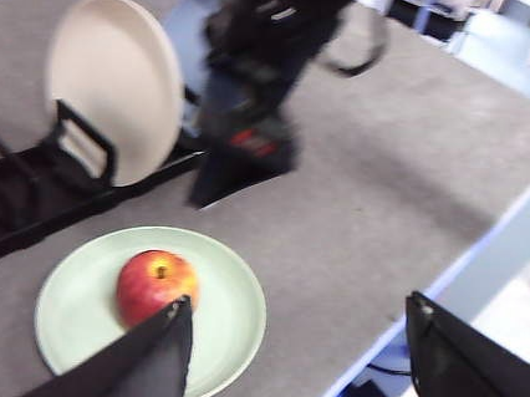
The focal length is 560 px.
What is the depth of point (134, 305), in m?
0.484
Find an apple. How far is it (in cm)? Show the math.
Position in the image: (156, 286)
Opposite edges: (115, 297), (195, 269)
Apparent size = sqrt((195 - 115)^2 + (297 - 269)^2) = 85 px
Real size ≈ 7.2 cm
Distance = focal length * real size / apparent size = 560 * 7.2 / 85 = 47.4 cm
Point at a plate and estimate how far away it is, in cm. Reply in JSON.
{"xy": [223, 316], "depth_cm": 54.7}
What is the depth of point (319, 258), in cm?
64.1
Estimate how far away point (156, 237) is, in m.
0.588
